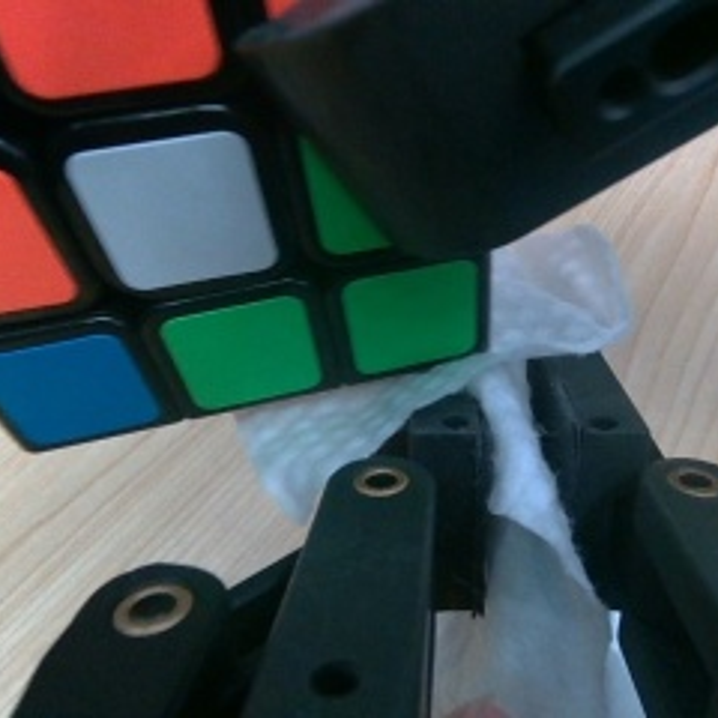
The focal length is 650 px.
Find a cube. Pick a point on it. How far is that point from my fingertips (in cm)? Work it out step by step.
Where the fingertips would meet: at (495, 402), depth ≈ 11.4 cm
Cube: at (151, 225), depth ≈ 4.8 cm
Ahead = object depth - fingertip depth = 4.8 - 11.4 = -6.6 cm
Right of the fingertips ≈ -3.1 cm
Down from the fingertips ≈ -1.7 cm
Total distance = √(ahead² + right² + down²) = √((-6.6)² + (-3.1)² + (-1.7)²) = 7.5 cm
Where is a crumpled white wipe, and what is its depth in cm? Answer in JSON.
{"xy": [554, 300], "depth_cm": 11.5}
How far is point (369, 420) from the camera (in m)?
0.10
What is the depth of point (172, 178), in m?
0.05
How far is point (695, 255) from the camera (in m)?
0.22
